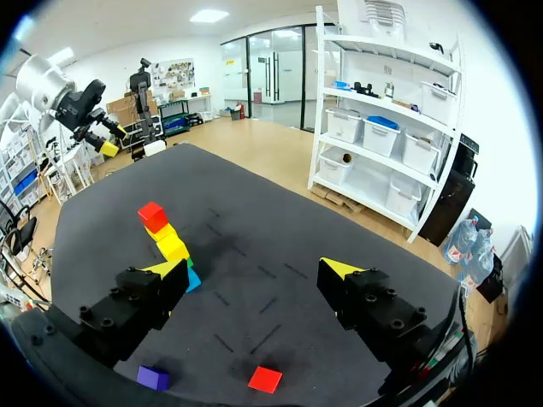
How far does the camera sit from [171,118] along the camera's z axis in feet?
10.102

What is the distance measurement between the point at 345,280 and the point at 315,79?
347.1 cm

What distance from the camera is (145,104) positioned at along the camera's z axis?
1660mm

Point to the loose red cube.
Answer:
[264, 378]

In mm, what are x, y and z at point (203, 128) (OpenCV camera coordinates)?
(-1460, -1637, 3515)

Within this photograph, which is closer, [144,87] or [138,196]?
[138,196]

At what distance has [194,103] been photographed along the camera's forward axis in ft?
11.509

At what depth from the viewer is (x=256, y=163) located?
223.3 centimetres

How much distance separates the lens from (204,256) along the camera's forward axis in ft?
0.975

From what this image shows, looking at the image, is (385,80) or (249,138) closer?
(385,80)

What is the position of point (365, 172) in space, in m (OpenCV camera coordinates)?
(1.009, -0.323, 1.728)

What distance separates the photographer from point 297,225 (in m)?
0.369

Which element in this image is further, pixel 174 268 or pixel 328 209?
pixel 328 209

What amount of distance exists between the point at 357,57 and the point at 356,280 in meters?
1.933

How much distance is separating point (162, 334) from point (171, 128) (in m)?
3.898

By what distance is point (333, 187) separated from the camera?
156.5cm

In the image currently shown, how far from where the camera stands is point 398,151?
126.8cm

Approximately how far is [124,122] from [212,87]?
2.363 m
